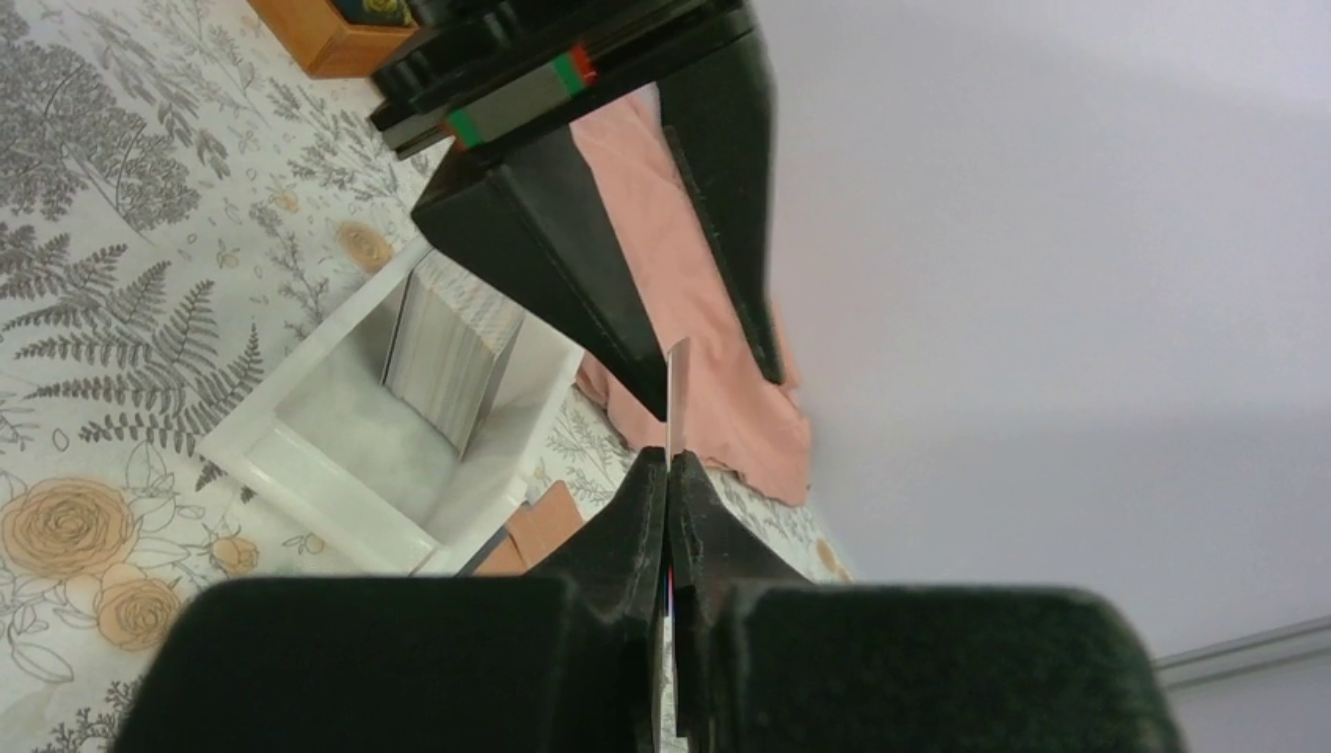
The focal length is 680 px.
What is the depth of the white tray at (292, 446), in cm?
30.4
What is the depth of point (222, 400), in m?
0.32
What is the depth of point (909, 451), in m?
0.77
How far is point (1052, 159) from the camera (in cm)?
61.9
